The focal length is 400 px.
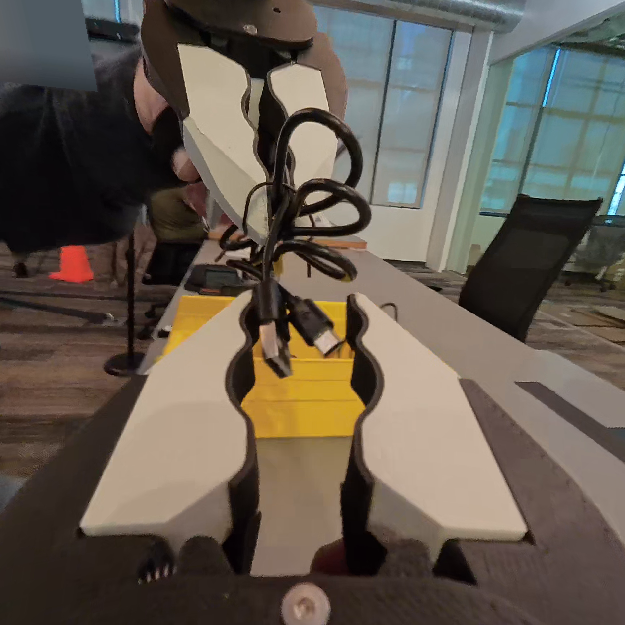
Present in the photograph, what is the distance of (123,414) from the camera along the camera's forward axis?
0.264 ft

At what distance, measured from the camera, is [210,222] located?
19.3cm

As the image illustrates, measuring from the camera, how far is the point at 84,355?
6.838 ft

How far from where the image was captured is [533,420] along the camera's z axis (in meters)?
0.53

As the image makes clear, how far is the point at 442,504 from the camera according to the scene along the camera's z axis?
0.07 m

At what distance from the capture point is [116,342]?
7.504 feet

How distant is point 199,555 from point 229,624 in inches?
0.48

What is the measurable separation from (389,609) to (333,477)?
1.172 ft

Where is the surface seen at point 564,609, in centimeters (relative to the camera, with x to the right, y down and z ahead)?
(3.4, 4.0, 5.2)

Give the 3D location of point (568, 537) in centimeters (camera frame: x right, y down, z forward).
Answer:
(3.9, 3.5, 6.1)

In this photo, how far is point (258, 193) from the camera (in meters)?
0.15

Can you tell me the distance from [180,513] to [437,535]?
0.04m

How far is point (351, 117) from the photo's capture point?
5.08m

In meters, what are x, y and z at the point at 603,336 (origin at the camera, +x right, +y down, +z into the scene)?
(2.370, 0.219, 3.326)

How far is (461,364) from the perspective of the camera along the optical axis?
0.69m
